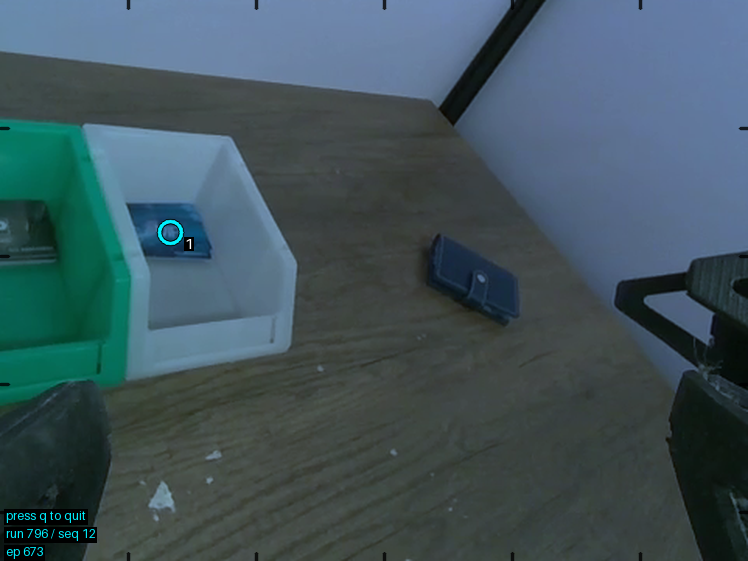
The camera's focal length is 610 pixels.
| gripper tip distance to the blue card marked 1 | 44 cm |
